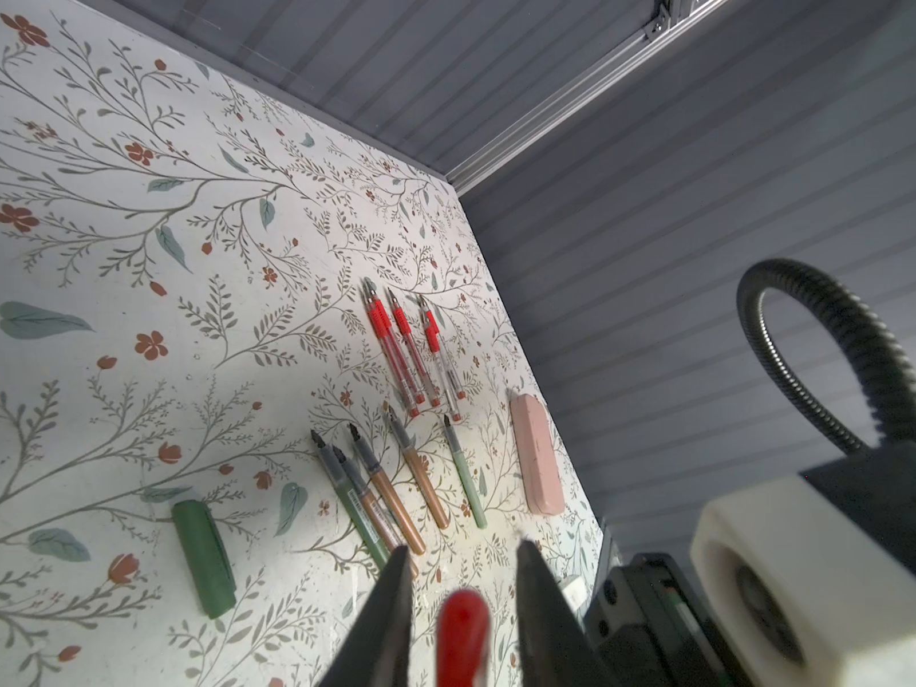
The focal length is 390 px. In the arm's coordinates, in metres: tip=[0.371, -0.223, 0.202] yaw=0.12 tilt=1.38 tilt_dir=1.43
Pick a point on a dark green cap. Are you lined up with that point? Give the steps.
Dark green cap: at (204, 556)
Where the gripper would land if lowered straight down: (138, 647)
Offset right in the picture ~ 0.008 m
Offset up in the picture ~ 0.036 m
Picture right, in the arm's axes = (cos(yaw), sin(yaw)) = (cos(0.12), sin(0.12)) = (0.993, 0.120)
Picture up, in the arm's axes = (-sin(yaw), cos(yaw)) = (-0.120, 0.993)
Move = offset right * picture right + offset up * picture up = 0.008 * (0.993, 0.120) + 0.036 * (-0.120, 0.993) = (0.004, 0.037) m
Target = tip + move = (0.371, -0.223) + (0.004, 0.037) = (0.375, -0.186) m
Distance to move = sqrt(0.004**2 + 0.037**2) = 0.037 m
Lined up (within 0.02 m)? 0.037 >= 0.02, so no
